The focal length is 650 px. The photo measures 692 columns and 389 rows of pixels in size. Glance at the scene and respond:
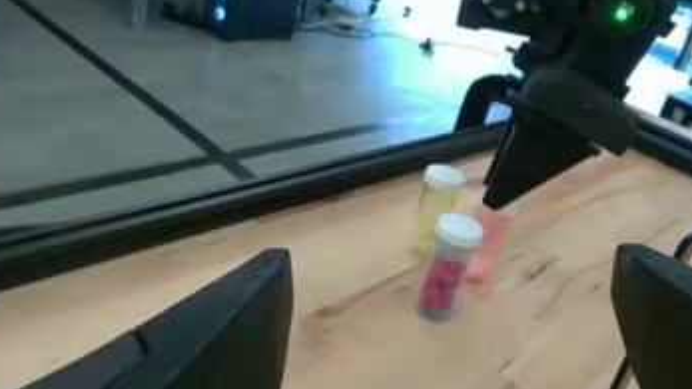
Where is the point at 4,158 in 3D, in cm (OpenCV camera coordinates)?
(-91.9, -10.0, 180.5)

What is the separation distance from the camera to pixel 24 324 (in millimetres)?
322

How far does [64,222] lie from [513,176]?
0.259 metres

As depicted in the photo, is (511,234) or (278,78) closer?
(511,234)

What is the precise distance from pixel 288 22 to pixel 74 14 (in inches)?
37.64

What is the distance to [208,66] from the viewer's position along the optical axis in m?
2.671

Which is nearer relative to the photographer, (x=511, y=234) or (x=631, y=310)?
(x=631, y=310)

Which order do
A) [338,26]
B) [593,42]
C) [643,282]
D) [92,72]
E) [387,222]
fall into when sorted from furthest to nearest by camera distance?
[338,26]
[92,72]
[387,222]
[593,42]
[643,282]

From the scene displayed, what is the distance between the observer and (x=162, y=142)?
2.057m

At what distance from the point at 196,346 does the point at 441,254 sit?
309 mm

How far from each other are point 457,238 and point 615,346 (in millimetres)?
131

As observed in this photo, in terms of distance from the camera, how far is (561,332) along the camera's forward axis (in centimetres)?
39.7

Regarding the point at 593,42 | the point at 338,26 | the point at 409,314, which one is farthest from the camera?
the point at 338,26

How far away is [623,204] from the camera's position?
585 millimetres

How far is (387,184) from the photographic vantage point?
0.529 m

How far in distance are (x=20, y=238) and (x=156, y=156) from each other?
167.2 cm

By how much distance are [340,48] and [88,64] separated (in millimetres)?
1223

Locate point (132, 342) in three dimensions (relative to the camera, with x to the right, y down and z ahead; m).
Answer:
(-0.024, 0.016, 0.075)

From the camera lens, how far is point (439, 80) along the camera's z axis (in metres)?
3.132

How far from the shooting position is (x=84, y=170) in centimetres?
183.3

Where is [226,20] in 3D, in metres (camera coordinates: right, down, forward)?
(-0.554, -0.812, 3.023)

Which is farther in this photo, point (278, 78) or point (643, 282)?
point (278, 78)

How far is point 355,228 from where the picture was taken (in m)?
0.459
